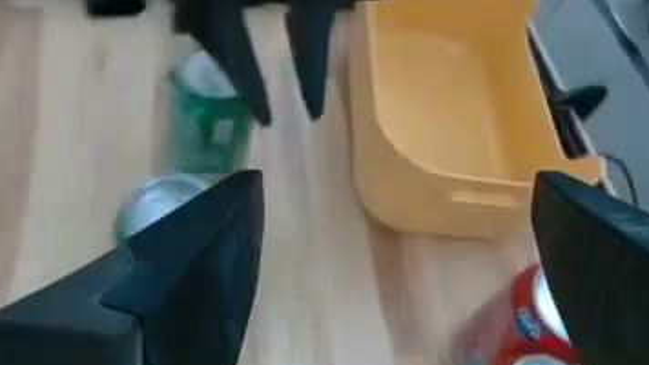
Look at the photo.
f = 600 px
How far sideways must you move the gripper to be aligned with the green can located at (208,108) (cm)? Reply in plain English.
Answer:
The horizontal offset in the image from the tool tip to the green can located at (208,108) is 10.2 centimeters left.
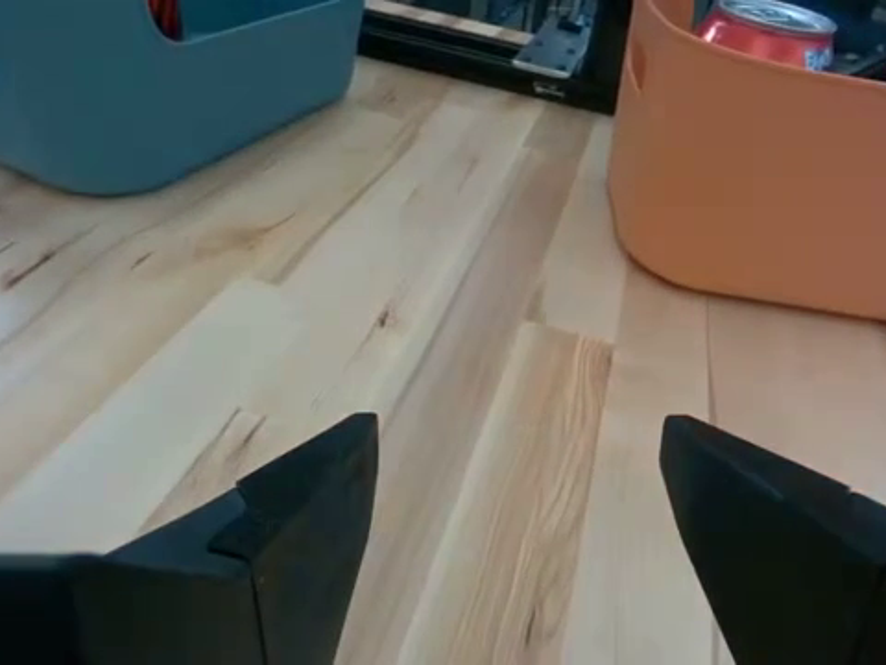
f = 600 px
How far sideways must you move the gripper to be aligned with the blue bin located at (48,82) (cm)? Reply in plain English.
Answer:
The horizontal offset in the image from the tool tip to the blue bin located at (48,82) is 19.4 centimeters left.
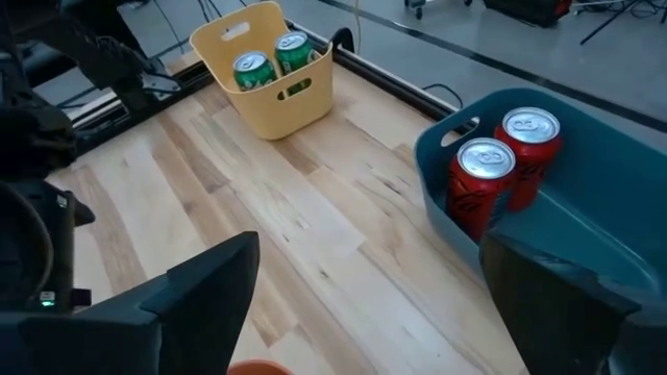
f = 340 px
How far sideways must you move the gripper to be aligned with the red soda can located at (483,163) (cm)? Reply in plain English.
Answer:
The horizontal offset in the image from the tool tip to the red soda can located at (483,163) is 13.3 centimeters right.
